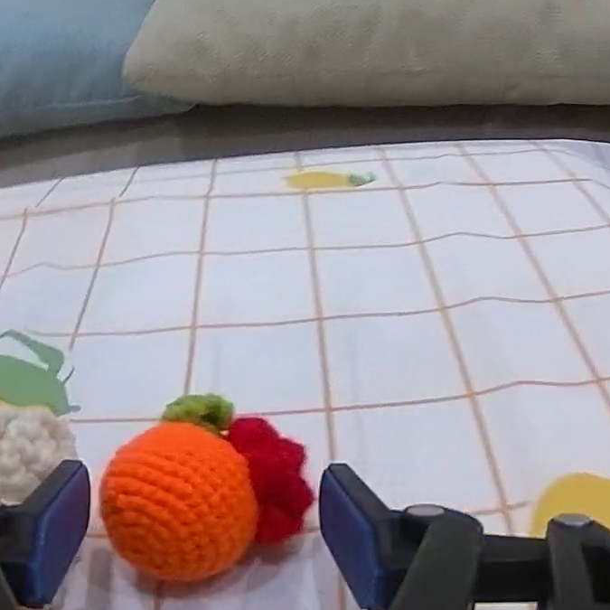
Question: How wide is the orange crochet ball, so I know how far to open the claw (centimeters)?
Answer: 3.8 centimetres

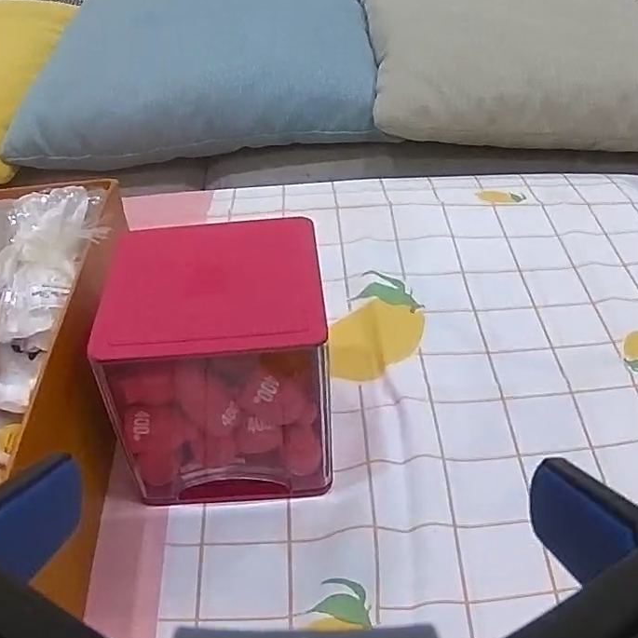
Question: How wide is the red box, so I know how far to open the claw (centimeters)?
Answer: 11.5 centimetres

